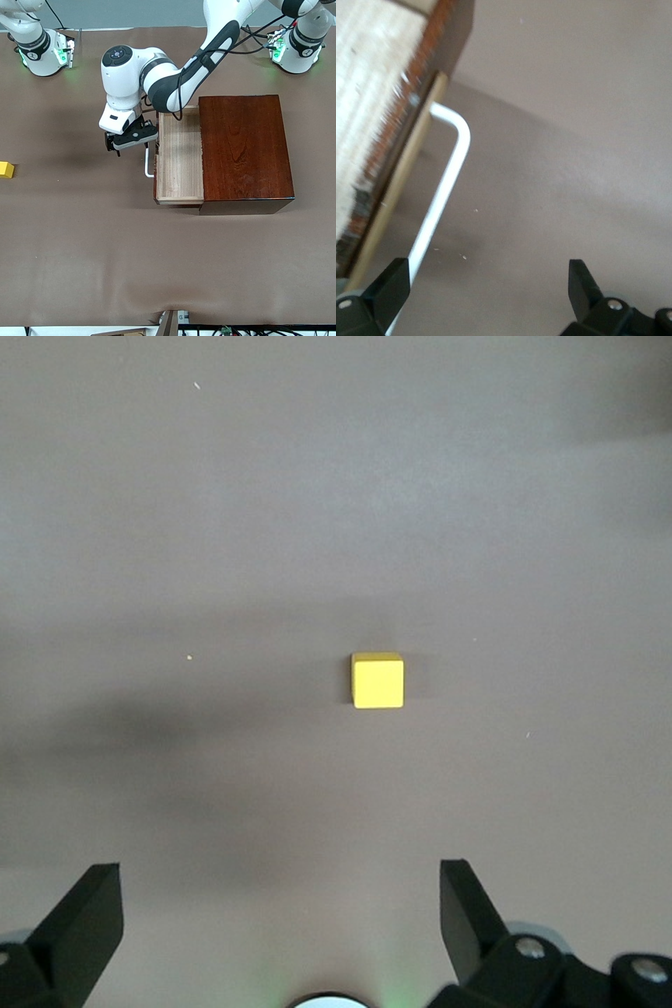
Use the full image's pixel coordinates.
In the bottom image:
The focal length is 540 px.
tool tip to the yellow block at pixel (376, 680): 40 centimeters
